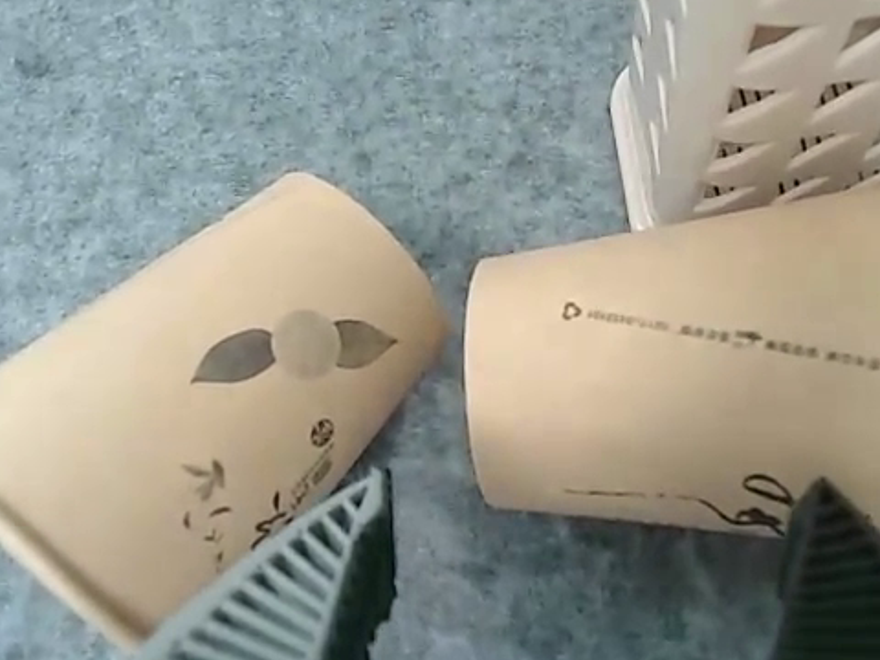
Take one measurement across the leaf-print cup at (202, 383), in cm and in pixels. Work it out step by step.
Real span ≈ 8.3 cm
Opposite edges: (0, 543), (390, 235)
Apparent span = √((390 − 0)² + (543 − 235)²) = 497 px
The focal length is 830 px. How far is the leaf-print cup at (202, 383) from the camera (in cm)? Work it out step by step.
Distance = focal length × real span / apparent span = 830 × 8.3 / 497 = 13.9 cm
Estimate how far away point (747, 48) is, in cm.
12.7
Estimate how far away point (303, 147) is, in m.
0.22
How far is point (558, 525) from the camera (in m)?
0.17
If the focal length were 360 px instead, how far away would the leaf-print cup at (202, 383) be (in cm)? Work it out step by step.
Distance = focal length × real span / apparent span = 360 × 8.3 / 497 = 6.0 cm
